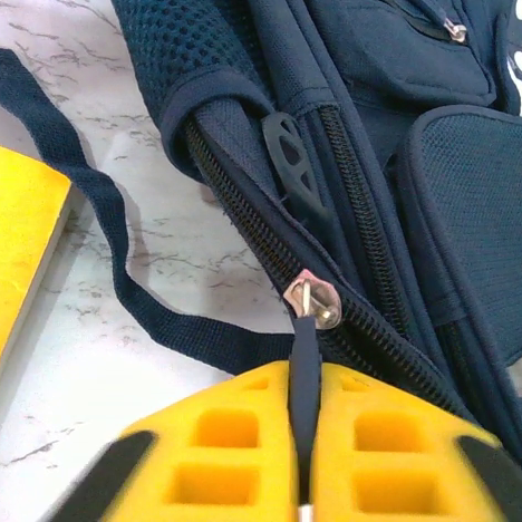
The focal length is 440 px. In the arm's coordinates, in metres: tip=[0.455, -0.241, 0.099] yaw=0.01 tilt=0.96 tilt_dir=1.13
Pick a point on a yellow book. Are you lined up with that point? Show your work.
Yellow book: at (6, 199)
Spot straight below the gripper: (186, 389)
Error right in the picture ≈ -0.067 m
Error up in the picture ≈ 0.053 m
Picture right, in the arm's axes = (cos(yaw), sin(yaw)) = (cos(0.01), sin(0.01)) = (1.000, 0.010)
Picture up, in the arm's axes = (-sin(yaw), cos(yaw)) = (-0.010, 1.000)
Move = error right * picture right + error up * picture up = -0.067 * (1.000, 0.010) + 0.053 * (-0.010, 1.000) = (-0.068, 0.052) m
Goal = tip + move = (0.455, -0.241) + (-0.068, 0.052) = (0.387, -0.189) m
Distance to move = sqrt((-0.068)^2 + 0.052^2) = 0.086 m
Lined up (within 0.02 m)? 0.086 >= 0.02, so no
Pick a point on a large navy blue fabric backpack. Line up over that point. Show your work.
Large navy blue fabric backpack: at (429, 153)
Spot straight below the gripper: (186, 389)
Error right in the picture ≈ 0.054 m
Error up in the picture ≈ 0.078 m
Picture right, in the arm's axes = (cos(yaw), sin(yaw)) = (cos(0.01), sin(0.01)) = (1.000, 0.010)
Picture up, in the arm's axes = (-sin(yaw), cos(yaw)) = (-0.010, 1.000)
Move = error right * picture right + error up * picture up = 0.054 * (1.000, 0.010) + 0.078 * (-0.010, 1.000) = (0.053, 0.079) m
Goal = tip + move = (0.455, -0.241) + (0.053, 0.079) = (0.508, -0.162) m
Distance to move = sqrt(0.053^2 + 0.079^2) = 0.095 m
Lined up already (within 0.02 m)? 0.095 >= 0.02, so no
